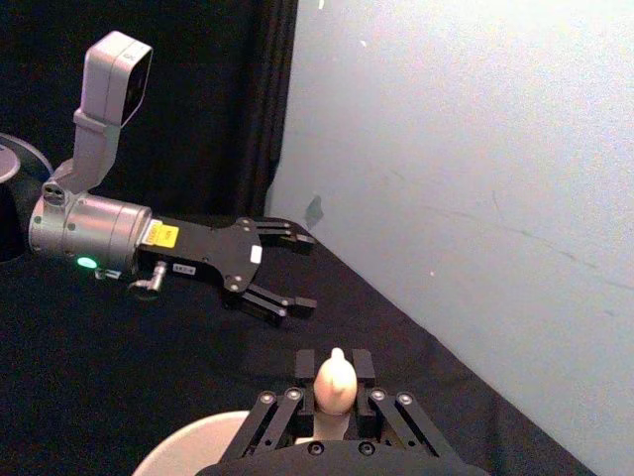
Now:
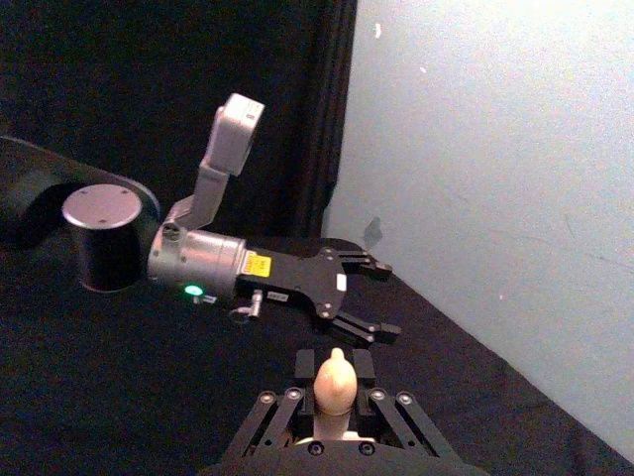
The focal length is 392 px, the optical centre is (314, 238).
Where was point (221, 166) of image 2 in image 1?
[99, 115]
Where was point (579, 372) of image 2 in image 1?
[500, 345]
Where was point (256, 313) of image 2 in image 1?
[156, 287]
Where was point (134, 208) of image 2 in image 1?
[9, 167]
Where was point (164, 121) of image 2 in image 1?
hidden
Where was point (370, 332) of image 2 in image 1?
[283, 306]
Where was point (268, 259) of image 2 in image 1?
[176, 229]
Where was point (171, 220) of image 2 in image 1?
[53, 181]
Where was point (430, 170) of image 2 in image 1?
[368, 146]
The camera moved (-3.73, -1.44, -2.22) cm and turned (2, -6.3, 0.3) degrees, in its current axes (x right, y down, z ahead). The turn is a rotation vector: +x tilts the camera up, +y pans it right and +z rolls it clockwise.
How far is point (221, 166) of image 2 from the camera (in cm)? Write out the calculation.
In image 1: (99, 115)
Lens distortion: small
Without the rotation = (99, 115) rotated by (-2, 6.3, -0.3) degrees = (153, 137)
Parallax in x = 153 − 221 = -68 px
Pixels from centre = 153 − 314 = -161 px
Depth = (focal length × move right − pixels from centre × move ahead) / parallax = (392 × (-3.73) − (-161) × (-2.22)) / (-68) = (-1462.16 − 357.42) / (-68) = -1819.58 / (-68) = 26.8 cm
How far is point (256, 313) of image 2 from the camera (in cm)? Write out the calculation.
In image 1: (156, 287)
Lens distortion: small
Without the rotation = (156, 287) rotated by (-2, 6.3, -0.3) degrees = (204, 300)
Parallax in x = 204 − 256 = -52 px
Pixels from centre = 204 − 314 = -110 px
Depth = (focal length × move right − pixels from centre × move ahead) / parallax = (392 × (-3.73) − (-110) × (-2.22)) / (-52) = (-1462.16 − 244.2) / (-52) = -1706.36 / (-52) = 32.8 cm
